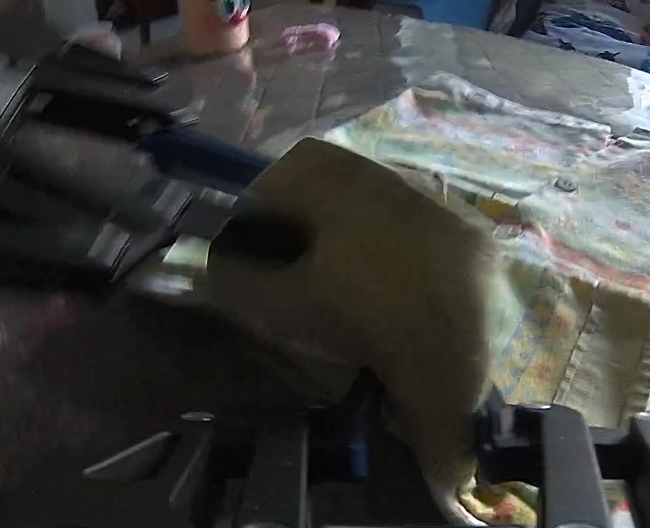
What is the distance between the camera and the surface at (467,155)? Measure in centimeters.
Close to 34.5 centimeters.

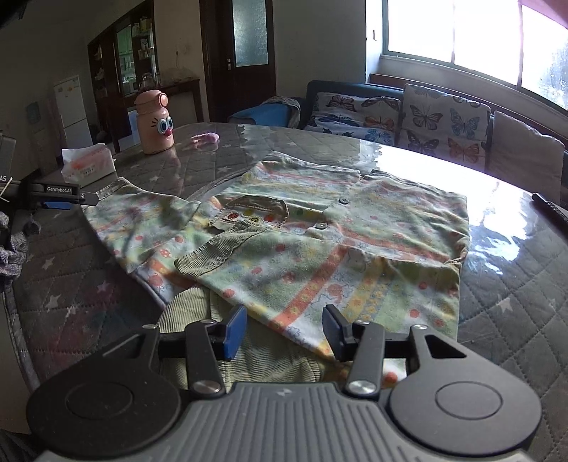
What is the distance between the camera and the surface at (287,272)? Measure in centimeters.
Close to 21.4 centimeters.

